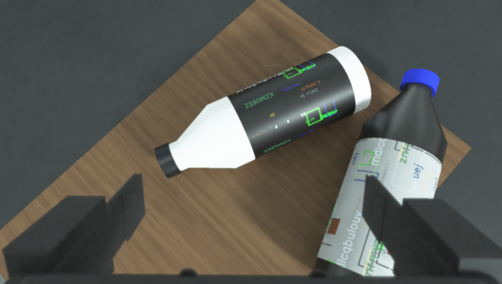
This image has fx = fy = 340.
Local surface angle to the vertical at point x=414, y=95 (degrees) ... 57
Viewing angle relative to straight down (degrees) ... 17
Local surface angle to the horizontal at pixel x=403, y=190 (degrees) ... 5
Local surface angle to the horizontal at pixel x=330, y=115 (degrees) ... 65
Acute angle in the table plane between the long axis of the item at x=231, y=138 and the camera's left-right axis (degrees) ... 25
